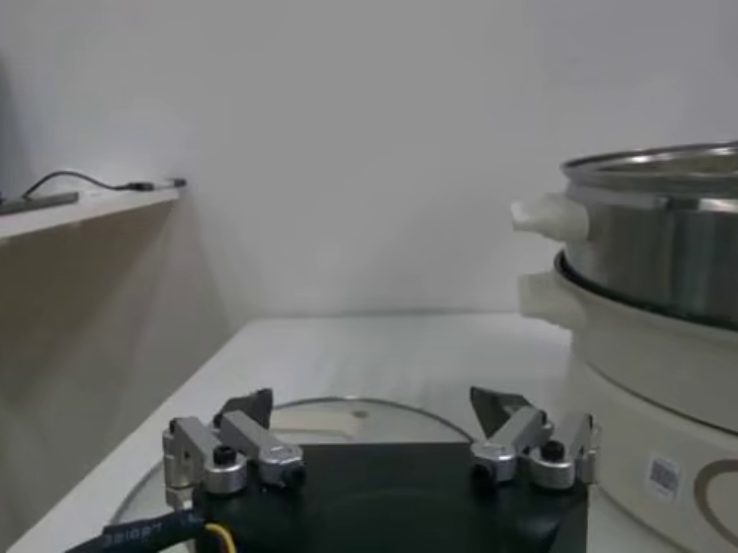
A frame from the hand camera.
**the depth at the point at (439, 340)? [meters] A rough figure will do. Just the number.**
0.62

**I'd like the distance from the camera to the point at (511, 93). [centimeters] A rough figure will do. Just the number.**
63

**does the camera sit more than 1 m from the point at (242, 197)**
no

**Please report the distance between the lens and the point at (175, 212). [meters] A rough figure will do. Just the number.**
0.74

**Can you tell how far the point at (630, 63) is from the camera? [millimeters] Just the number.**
602

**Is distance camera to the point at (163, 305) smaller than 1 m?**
yes

